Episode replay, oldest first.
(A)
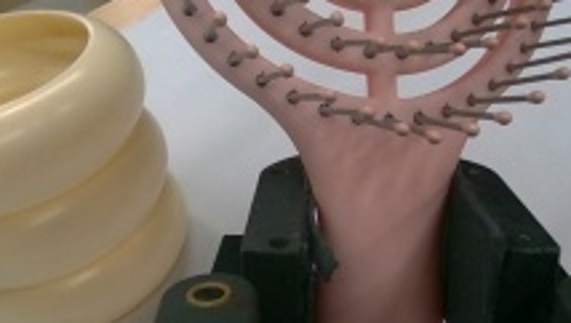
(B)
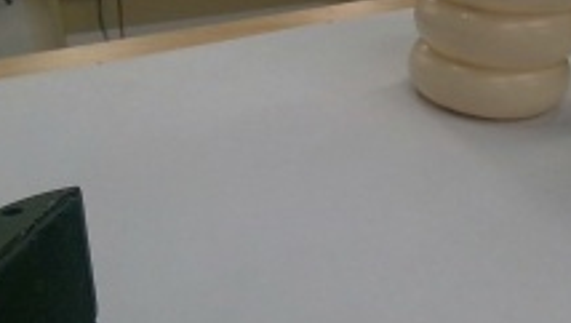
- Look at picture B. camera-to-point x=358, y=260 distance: 9.6 inches
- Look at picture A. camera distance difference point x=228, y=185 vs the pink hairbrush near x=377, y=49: 8.5 inches
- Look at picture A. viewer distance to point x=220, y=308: 2.8 inches
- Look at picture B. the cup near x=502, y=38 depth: 12.8 inches
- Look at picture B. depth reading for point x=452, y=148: 12.9 inches
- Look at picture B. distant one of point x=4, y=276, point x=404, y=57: point x=404, y=57
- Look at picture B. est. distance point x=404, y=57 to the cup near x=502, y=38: 5.1 inches
